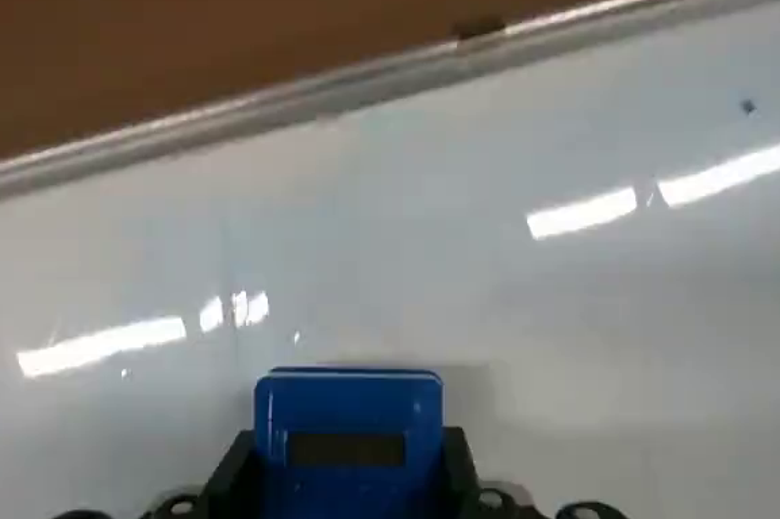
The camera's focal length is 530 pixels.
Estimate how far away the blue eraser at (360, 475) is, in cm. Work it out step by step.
Real size: about 4.1 cm
Edge pixels: (266, 475), (433, 476)
Size in the image = sqrt((433 - 266)^2 + (476 - 475)^2) = 167 px
Depth = focal length * real size / size in the image = 530 * 4.1 / 167 = 13.0 cm
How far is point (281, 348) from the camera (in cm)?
18.7
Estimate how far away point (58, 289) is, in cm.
19.9
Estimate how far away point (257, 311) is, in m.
0.189
